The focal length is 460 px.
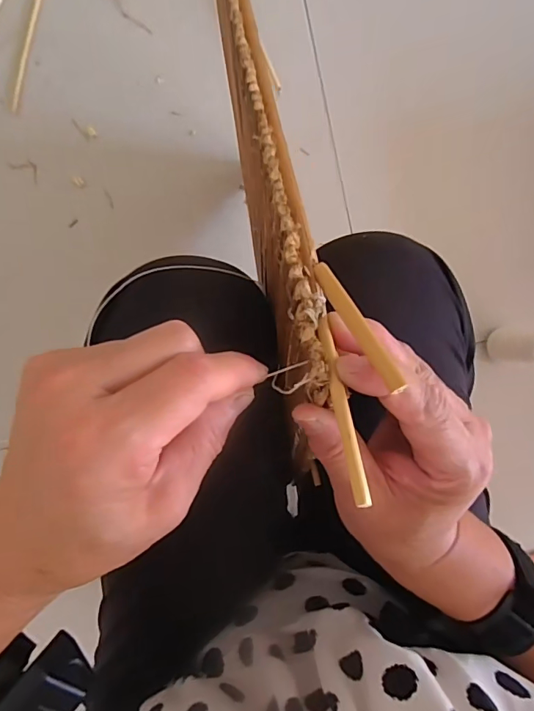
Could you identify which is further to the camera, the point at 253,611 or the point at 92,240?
the point at 92,240

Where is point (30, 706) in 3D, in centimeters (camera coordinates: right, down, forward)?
(-10.4, 15.5, 20.3)

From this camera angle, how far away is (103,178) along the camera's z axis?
656mm

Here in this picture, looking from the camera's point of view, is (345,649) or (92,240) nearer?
(345,649)

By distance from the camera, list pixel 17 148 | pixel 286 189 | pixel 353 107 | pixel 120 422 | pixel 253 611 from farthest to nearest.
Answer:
pixel 353 107
pixel 17 148
pixel 253 611
pixel 286 189
pixel 120 422

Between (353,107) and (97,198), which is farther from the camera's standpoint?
(353,107)

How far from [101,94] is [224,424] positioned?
65.0 centimetres

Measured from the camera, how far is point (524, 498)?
1.038 m

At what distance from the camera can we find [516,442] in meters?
1.052

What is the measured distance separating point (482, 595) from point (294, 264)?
0.675 ft

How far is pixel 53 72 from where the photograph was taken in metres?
0.648

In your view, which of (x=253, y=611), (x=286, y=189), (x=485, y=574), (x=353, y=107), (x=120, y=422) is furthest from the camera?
(x=353, y=107)

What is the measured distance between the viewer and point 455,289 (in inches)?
12.04

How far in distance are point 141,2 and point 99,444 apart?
29.19 inches

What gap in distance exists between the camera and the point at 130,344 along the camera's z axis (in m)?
0.167

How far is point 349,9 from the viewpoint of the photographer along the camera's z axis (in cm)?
72.4

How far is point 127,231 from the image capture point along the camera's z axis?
2.178 feet

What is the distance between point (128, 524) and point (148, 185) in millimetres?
593

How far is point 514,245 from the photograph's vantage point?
3.255 ft

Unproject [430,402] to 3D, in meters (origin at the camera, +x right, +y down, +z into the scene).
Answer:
(0.063, 0.018, 0.178)

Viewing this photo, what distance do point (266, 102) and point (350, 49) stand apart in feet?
2.193

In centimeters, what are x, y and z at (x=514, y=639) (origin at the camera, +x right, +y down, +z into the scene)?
(13.9, 16.0, 25.9)

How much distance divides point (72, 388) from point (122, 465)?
3.1cm
